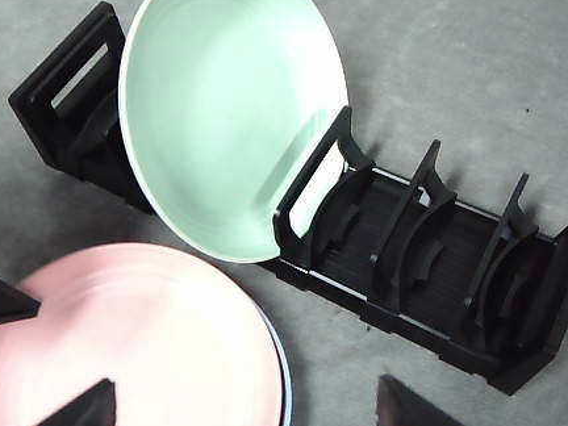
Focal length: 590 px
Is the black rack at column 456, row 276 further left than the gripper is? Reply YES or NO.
NO
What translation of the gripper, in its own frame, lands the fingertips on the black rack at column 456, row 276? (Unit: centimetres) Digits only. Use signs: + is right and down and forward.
(15.2, 9.6, 28.5)
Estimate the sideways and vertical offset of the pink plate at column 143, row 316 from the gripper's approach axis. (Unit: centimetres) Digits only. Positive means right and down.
(-7.2, 12.3)
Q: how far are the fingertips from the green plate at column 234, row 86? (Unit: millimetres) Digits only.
327
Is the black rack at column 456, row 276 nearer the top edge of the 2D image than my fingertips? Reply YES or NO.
YES
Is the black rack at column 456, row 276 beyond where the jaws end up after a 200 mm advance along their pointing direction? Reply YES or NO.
YES
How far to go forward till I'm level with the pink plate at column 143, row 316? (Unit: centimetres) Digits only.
27.7
